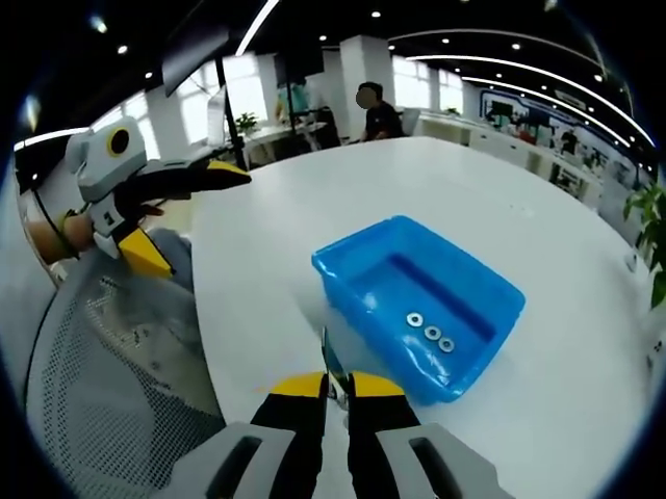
Q: the container seen at (420, 295) further than 500 millimetres from cam
A: No.
Q: What's the depth of pixel (261, 320) in this frame? A rough figure will do. Reply in plain English.
A: The camera is separated from pixel (261, 320) by 216 millimetres.
Q: Does pixel (507, 329) lie beyond 300 millimetres of the camera?
A: No.
Q: Given 600 millimetres, is pixel (264, 219) nearer the camera than that?
A: Yes.
Q: In this picture, how far from the camera is pixel (162, 287)? A rough figure will do. Reply in plain English.
A: The camera sees pixel (162, 287) at a depth of 211 millimetres.
